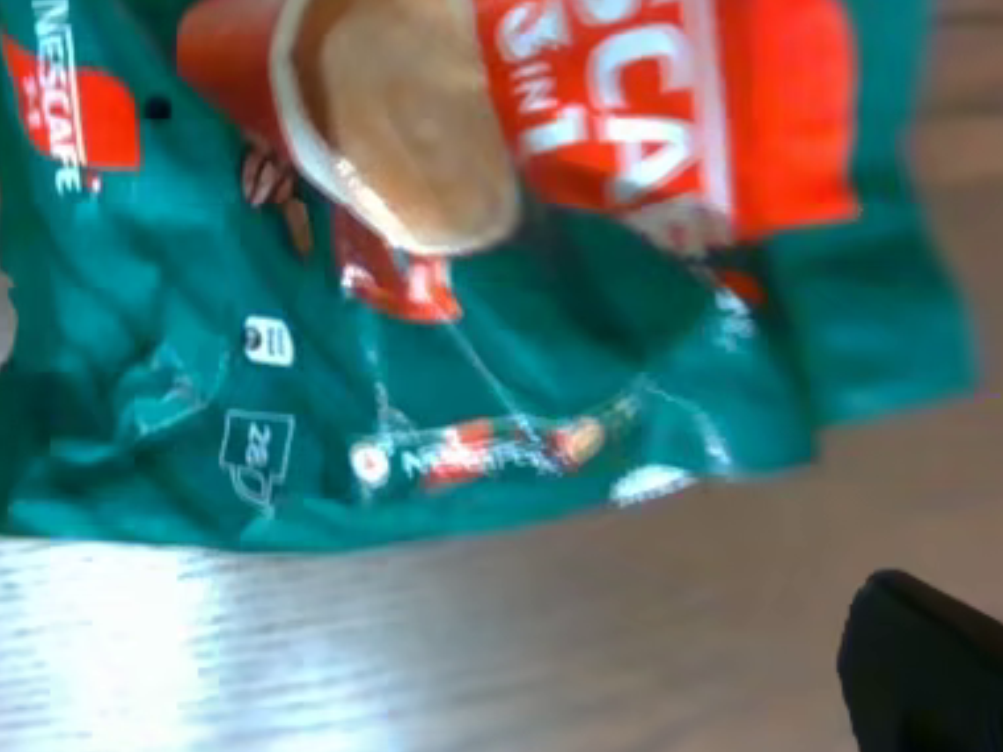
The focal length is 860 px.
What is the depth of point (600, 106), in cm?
17.3
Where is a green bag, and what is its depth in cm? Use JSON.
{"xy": [291, 381], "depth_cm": 17.3}
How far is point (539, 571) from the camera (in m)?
0.261
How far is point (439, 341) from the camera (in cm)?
15.7
